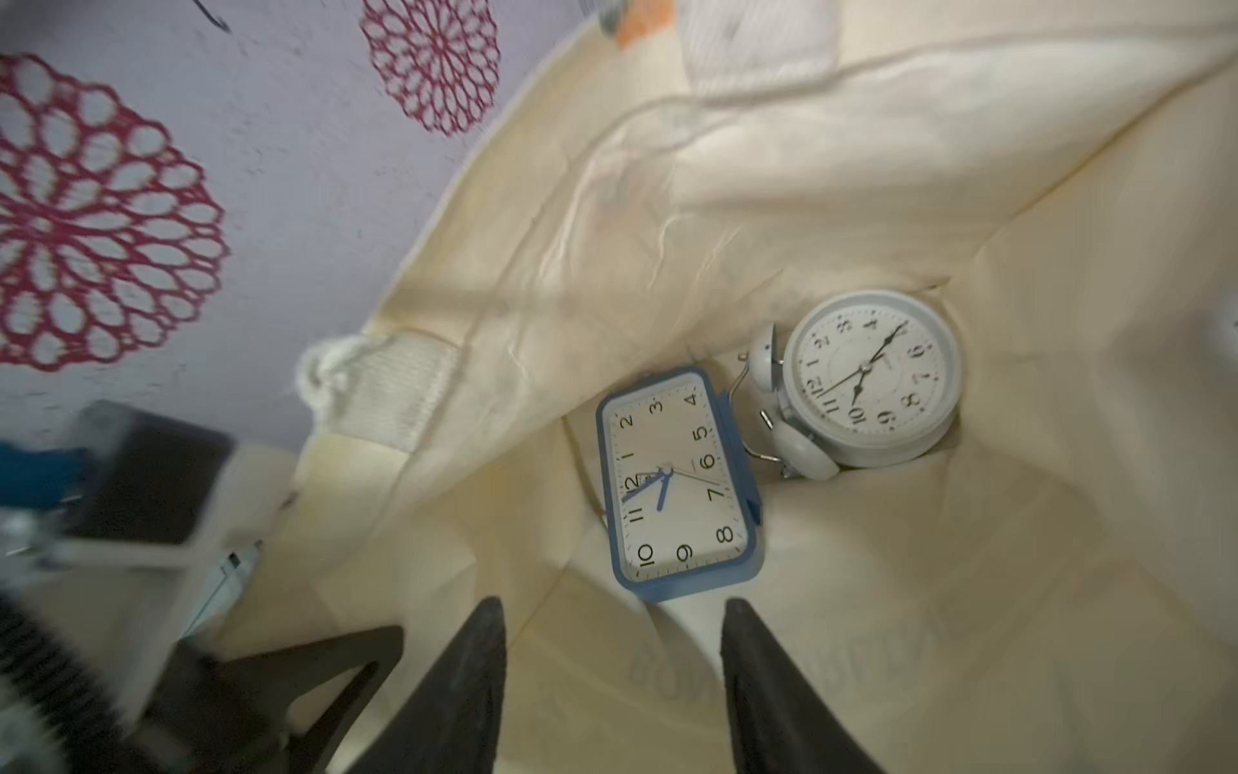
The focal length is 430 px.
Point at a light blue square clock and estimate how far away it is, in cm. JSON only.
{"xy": [677, 474], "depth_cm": 31.5}
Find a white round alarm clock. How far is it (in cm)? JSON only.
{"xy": [866, 385], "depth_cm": 29.2}
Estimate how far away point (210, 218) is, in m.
0.382
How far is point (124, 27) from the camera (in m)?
0.310
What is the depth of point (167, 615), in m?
0.115
